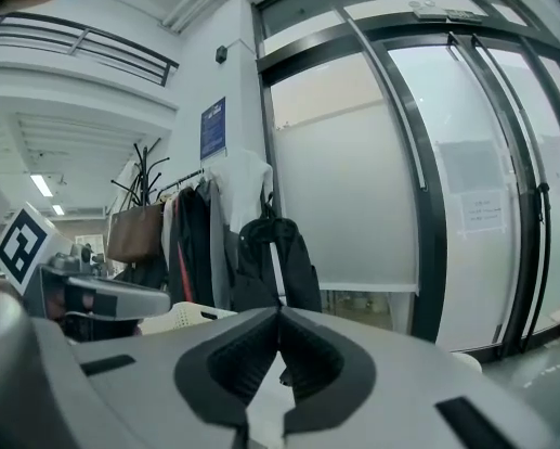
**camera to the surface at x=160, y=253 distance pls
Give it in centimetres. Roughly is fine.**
Approx. 76 centimetres

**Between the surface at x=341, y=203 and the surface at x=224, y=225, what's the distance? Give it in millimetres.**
Approx. 723 millimetres

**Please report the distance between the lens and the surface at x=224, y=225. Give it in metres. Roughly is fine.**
Approx. 0.75 metres

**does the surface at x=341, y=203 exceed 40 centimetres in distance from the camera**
Yes

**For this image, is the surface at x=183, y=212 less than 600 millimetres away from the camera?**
No

